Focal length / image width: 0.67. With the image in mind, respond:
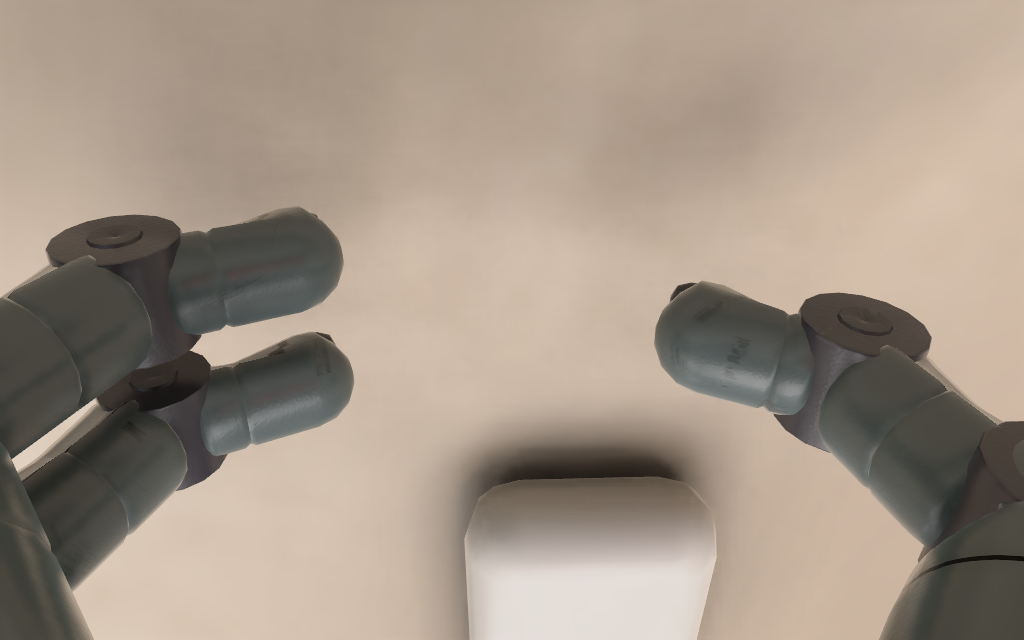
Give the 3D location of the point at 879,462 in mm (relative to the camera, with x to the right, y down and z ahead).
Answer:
(48, 18, 90)

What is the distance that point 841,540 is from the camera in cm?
20.7

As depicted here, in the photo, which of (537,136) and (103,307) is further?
(537,136)

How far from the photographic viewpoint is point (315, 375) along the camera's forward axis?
0.111 metres

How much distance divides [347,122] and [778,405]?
0.093 m

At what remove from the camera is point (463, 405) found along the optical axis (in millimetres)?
174

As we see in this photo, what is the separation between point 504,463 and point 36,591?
0.460 ft

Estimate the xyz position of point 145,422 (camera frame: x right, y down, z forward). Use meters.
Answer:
(-0.051, 0.014, 0.097)

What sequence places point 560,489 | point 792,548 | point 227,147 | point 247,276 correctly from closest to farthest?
point 247,276, point 227,147, point 560,489, point 792,548

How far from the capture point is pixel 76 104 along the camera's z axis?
0.430 ft

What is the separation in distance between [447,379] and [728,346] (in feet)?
0.266

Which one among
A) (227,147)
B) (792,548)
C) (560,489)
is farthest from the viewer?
(792,548)

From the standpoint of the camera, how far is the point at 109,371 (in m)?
0.085

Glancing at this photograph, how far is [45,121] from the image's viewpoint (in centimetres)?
13.3

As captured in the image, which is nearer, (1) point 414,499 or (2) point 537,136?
(2) point 537,136

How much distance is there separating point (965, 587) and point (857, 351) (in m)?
0.039

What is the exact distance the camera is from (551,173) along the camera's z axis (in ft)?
0.465

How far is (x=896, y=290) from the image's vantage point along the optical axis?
0.160m

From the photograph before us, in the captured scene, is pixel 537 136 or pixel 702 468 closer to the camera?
pixel 537 136

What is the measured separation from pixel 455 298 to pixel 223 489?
0.286 ft

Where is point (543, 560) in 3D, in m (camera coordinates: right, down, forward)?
(0.007, 0.057, 0.164)

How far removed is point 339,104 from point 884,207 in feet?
0.377

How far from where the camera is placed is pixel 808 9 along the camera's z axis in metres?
0.126
